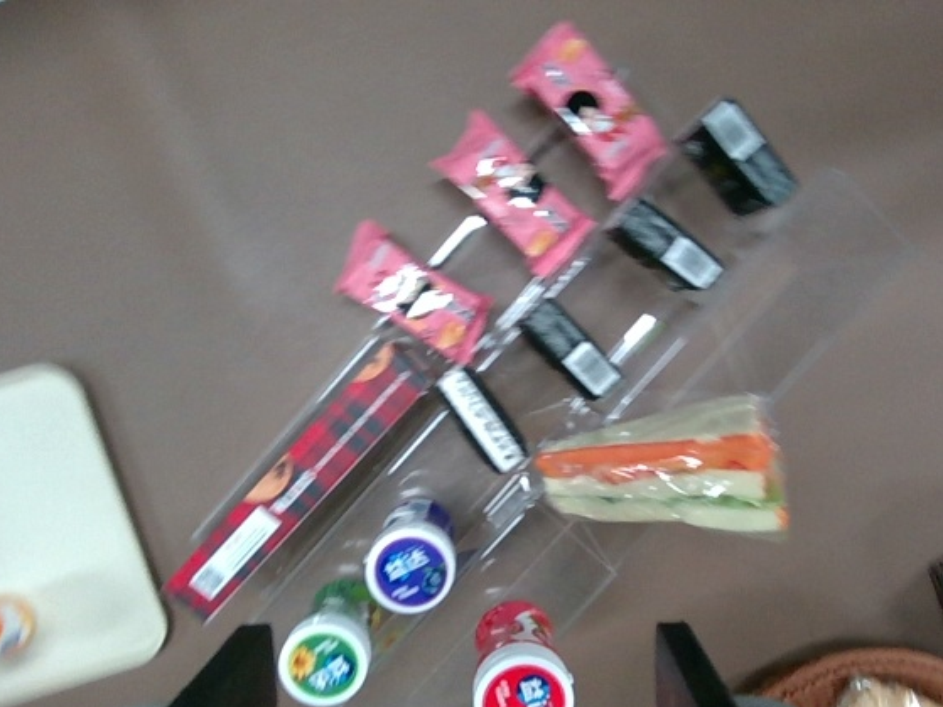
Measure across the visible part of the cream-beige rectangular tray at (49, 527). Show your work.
Actual span: about 27.7 cm
Edge pixels: (65, 372), (65, 687)
Span in pixels = 687 - 372 = 315 px
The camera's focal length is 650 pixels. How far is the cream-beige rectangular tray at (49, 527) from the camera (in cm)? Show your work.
Depth = focal length * actual span / span in pixels = 650 * 27.7 / 315 = 57.2 cm
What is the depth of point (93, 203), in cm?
52.7
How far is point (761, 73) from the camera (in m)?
0.55
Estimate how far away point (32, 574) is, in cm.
55.3
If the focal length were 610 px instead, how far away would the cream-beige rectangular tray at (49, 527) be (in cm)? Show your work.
Depth = focal length * actual span / span in pixels = 610 * 27.7 / 315 = 53.6 cm
